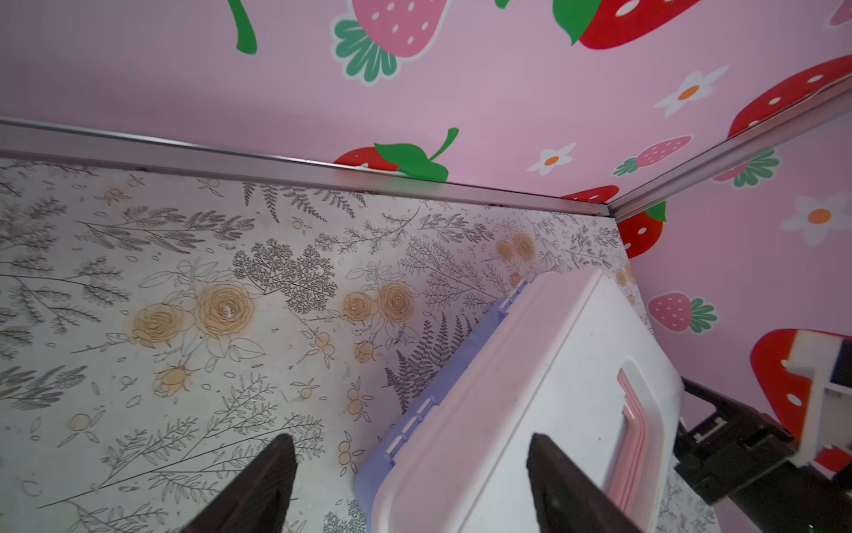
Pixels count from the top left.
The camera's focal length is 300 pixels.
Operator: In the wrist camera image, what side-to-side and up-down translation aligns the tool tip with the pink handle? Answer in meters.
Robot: Right 0.167 meters; down 0.123 meters.
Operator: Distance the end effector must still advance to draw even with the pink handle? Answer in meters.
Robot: 0.082 meters.
